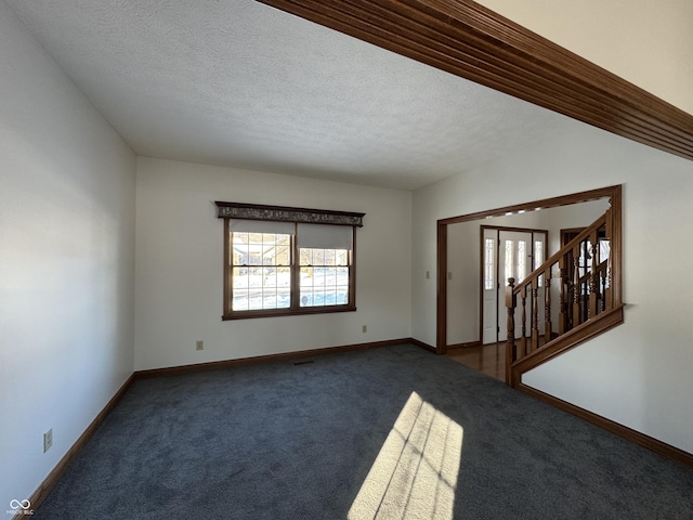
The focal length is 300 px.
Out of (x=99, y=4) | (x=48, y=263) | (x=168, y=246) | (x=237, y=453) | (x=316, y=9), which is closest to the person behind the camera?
(x=316, y=9)

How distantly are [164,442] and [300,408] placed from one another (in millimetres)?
1137

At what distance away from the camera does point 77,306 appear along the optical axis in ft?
7.31

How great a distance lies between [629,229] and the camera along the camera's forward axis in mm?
2451

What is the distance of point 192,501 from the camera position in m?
1.79

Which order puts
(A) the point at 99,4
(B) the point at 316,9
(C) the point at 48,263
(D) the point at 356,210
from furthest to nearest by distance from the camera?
(D) the point at 356,210 > (C) the point at 48,263 > (A) the point at 99,4 > (B) the point at 316,9

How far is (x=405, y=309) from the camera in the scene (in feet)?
17.0

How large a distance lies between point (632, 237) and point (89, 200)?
14.5 feet

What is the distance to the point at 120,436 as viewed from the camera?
244 centimetres

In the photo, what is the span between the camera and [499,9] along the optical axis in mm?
883

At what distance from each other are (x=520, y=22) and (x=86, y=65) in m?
2.52

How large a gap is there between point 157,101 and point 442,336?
4432 millimetres

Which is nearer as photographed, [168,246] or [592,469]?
[592,469]

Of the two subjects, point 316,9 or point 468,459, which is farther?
point 468,459

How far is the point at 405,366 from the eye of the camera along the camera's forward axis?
13.3 ft

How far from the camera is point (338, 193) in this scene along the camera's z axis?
4.64m

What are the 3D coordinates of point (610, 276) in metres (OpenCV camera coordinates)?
(2.30, 0.15, 2.59)

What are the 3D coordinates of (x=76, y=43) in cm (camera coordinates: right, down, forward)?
(-159, -127, 175)

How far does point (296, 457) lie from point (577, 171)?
348 cm

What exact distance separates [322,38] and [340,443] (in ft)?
9.14

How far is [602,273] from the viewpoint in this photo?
10.00ft

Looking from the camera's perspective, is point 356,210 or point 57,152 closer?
point 57,152

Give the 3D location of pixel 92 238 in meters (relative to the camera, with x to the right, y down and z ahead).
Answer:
(-2.12, -0.18, 2.49)
